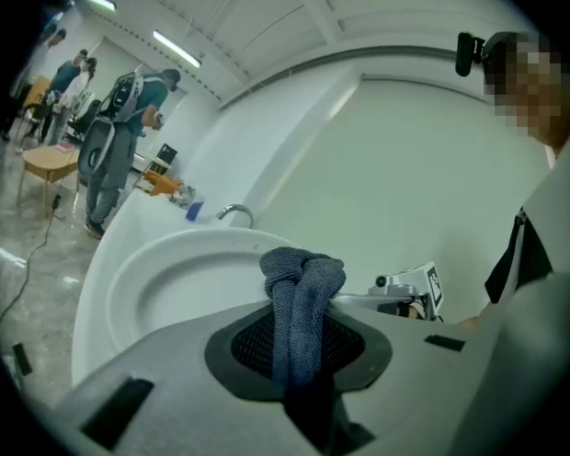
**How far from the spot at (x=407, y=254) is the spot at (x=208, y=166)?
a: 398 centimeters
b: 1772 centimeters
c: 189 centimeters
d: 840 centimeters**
c

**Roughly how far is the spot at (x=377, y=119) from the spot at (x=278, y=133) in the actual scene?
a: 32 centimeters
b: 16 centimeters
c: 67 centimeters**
c

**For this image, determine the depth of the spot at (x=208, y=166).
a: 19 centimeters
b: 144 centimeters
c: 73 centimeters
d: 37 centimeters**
b

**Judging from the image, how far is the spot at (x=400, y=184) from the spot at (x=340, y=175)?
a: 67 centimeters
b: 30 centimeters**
b

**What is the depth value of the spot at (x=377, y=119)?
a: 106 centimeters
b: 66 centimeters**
b

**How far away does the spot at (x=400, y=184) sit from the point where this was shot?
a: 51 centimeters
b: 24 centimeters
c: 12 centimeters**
a

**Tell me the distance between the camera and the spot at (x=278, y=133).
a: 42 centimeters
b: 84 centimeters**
b

